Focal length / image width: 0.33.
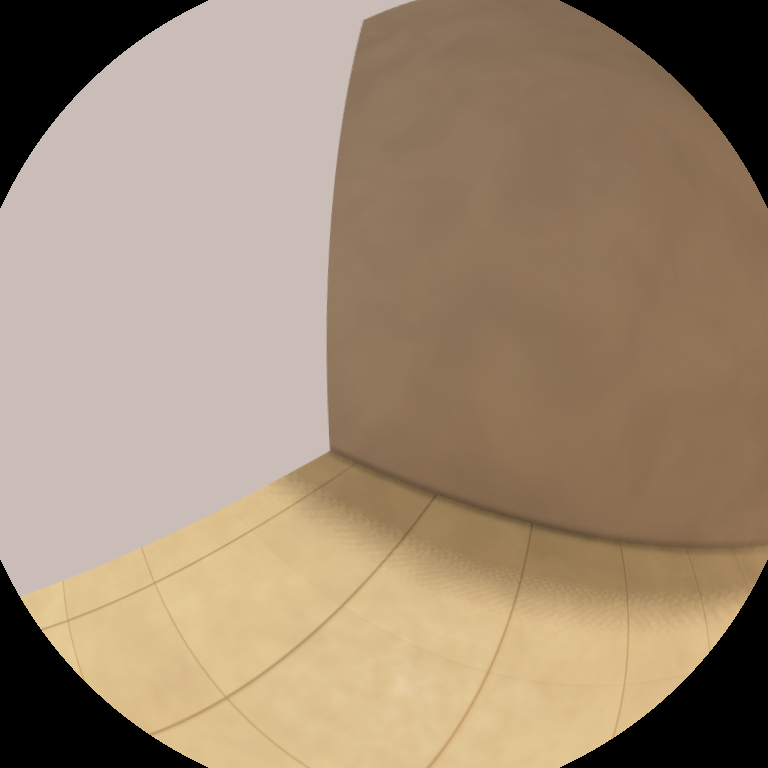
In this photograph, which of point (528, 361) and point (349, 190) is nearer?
point (528, 361)

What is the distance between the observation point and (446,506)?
0.751 m

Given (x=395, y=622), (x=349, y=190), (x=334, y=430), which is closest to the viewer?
(x=395, y=622)

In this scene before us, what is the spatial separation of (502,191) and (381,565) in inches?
40.24

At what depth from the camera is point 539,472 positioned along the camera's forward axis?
602 mm

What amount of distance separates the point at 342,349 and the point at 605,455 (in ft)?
2.997

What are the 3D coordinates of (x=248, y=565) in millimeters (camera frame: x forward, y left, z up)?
(466, 345, -462)

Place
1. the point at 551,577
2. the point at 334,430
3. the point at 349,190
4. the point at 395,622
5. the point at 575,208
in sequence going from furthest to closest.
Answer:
1. the point at 334,430
2. the point at 349,190
3. the point at 551,577
4. the point at 575,208
5. the point at 395,622

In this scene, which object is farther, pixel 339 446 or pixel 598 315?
pixel 339 446

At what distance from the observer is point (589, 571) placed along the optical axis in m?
0.398

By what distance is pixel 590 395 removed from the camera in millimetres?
493

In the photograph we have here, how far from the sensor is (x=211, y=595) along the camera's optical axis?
0.346m

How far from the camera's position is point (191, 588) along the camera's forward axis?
1.119 ft

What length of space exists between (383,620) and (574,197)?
108.6cm

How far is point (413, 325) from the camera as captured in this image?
28.79 inches

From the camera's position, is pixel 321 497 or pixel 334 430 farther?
pixel 334 430

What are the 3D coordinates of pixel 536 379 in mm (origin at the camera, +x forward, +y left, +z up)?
(570, -389, 11)

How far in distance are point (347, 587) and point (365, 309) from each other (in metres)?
0.803

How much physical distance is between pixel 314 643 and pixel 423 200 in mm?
1136

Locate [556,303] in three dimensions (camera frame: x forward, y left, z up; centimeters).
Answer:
(50.0, -42.1, 19.6)

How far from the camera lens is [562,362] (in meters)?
0.523

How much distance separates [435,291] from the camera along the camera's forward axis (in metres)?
0.670

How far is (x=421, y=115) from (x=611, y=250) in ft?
2.422
